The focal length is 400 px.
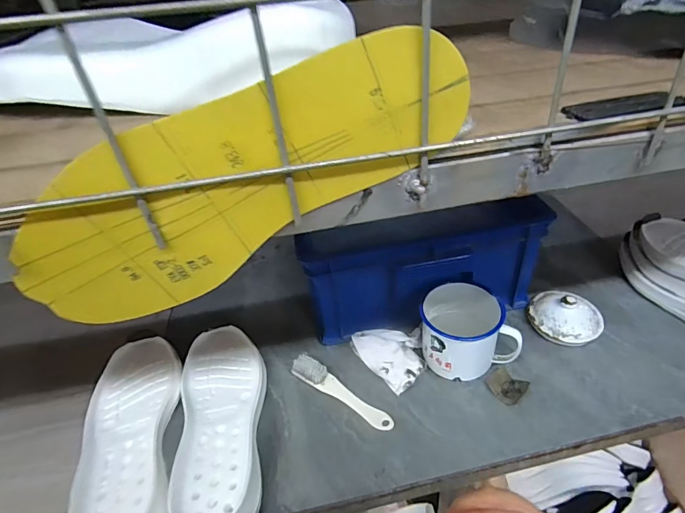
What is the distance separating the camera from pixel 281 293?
2.678 ft

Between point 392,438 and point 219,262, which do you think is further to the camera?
point 392,438

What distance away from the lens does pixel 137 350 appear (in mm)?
606

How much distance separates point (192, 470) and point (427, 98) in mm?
466

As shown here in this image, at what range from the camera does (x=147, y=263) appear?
215mm

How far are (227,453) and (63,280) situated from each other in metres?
0.33

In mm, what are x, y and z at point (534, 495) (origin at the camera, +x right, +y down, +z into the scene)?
(426, 528, 860)

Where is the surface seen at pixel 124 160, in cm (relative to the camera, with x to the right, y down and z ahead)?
(-9.3, -4.1, 18.1)

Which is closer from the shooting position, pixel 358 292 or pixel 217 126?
pixel 217 126

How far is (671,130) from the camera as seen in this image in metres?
0.21

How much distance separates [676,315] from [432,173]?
59.5 cm

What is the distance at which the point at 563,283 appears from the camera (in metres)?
0.67

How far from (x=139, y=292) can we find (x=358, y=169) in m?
0.14

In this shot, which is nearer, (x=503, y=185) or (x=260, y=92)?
(x=260, y=92)

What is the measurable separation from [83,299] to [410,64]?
0.20 m

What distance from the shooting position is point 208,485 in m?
0.45

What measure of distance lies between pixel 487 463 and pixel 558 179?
36.8 cm

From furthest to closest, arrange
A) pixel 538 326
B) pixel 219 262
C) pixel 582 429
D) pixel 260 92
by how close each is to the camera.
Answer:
pixel 538 326 > pixel 582 429 > pixel 219 262 > pixel 260 92

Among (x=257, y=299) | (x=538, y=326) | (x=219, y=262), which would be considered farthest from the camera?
(x=257, y=299)

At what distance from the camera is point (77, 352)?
2.243ft

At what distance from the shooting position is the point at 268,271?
0.81m

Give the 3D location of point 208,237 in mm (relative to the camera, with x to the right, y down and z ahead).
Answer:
(-66, -9, 206)

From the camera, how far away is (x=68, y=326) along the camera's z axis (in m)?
0.86
